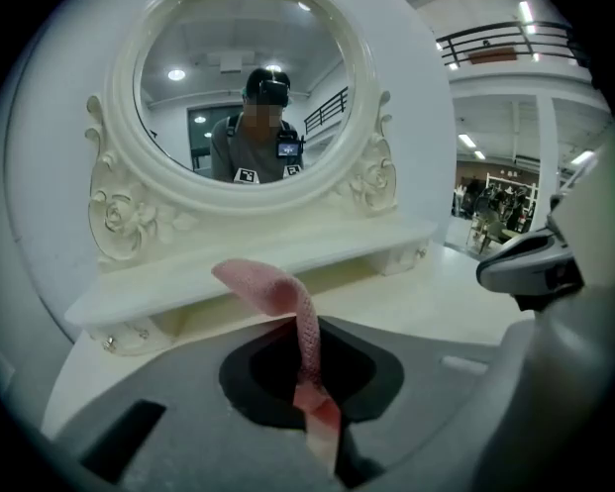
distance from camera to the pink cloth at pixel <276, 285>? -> 9.8 cm
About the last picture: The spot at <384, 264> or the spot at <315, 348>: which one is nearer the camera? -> The spot at <315, 348>
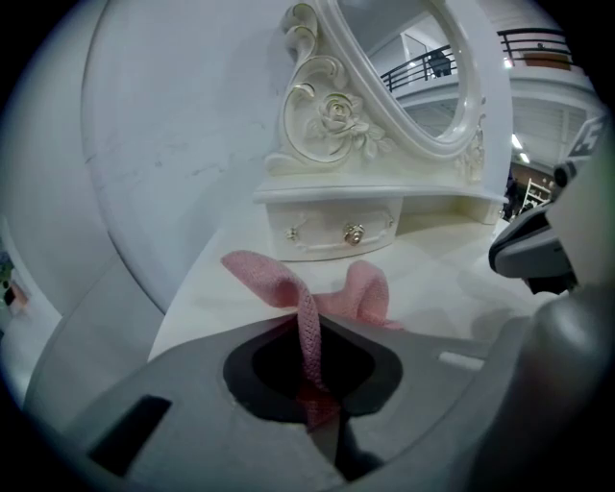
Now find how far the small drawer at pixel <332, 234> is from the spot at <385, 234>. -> 8.6 cm
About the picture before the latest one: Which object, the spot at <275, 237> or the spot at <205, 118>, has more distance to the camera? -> The spot at <205, 118>
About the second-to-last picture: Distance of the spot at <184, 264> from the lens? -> 19.1 cm
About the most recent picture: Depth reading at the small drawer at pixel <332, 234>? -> 16.1 cm
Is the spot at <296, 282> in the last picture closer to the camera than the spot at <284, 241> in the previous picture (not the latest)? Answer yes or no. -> Yes
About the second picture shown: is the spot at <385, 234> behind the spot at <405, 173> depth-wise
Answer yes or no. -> No
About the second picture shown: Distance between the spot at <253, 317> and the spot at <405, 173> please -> 37.7 cm
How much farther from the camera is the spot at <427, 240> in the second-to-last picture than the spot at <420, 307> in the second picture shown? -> 15.6 cm
